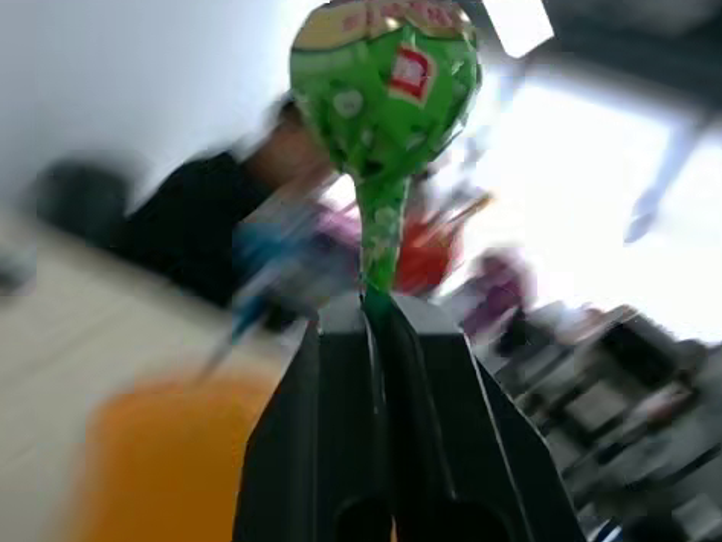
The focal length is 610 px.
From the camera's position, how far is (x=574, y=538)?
0.196ft

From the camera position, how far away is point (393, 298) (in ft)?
0.316

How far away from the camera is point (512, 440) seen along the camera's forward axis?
66 millimetres

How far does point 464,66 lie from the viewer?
10.1 cm

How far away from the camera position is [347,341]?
75mm

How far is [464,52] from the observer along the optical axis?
0.335 ft

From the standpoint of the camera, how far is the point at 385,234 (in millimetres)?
101

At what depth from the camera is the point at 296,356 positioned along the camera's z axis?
0.254ft

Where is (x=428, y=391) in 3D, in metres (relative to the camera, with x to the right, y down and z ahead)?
(0.007, 0.014, 0.068)

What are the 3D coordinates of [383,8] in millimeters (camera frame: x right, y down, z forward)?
(4, -44, 101)

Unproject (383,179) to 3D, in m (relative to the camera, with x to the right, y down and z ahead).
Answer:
(0.004, -0.015, 0.100)

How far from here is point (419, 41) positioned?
0.320 feet
